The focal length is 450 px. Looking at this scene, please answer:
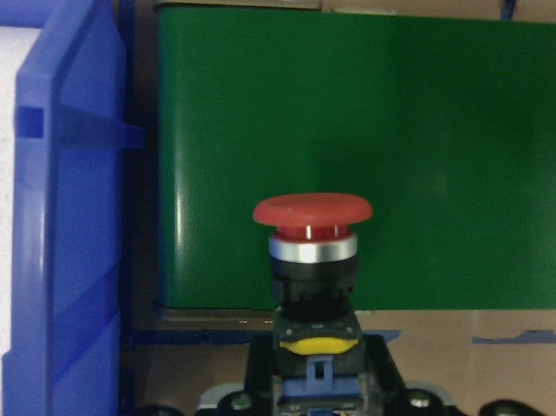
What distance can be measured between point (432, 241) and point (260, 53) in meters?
0.135

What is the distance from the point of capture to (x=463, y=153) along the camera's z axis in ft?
0.791

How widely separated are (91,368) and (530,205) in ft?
0.814

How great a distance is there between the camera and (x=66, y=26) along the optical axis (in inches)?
6.65

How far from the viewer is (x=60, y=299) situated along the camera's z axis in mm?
178

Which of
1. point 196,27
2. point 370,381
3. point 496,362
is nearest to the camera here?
point 370,381

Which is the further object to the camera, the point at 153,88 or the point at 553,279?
the point at 153,88

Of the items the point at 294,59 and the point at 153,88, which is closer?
the point at 294,59

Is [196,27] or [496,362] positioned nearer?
[196,27]

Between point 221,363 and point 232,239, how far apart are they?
12.8 cm

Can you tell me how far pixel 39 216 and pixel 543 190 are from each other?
0.247 m

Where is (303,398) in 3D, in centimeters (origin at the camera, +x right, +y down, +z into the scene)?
(0.7, 5.6, 13.4)

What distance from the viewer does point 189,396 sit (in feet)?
1.071

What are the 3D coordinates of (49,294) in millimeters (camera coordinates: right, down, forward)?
(-81, 31, 161)

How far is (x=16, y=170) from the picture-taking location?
0.152m

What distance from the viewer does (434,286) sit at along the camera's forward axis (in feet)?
0.821

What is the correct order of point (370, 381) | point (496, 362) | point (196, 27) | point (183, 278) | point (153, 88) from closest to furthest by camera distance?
point (370, 381) < point (196, 27) < point (183, 278) < point (153, 88) < point (496, 362)

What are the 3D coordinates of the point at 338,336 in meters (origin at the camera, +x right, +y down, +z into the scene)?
(0.018, 0.039, 0.136)

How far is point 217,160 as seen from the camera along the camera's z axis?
0.761 feet

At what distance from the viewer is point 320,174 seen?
237 millimetres

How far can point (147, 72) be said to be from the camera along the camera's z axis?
290 millimetres

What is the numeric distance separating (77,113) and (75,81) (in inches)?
0.66

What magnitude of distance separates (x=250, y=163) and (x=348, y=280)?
0.353 feet
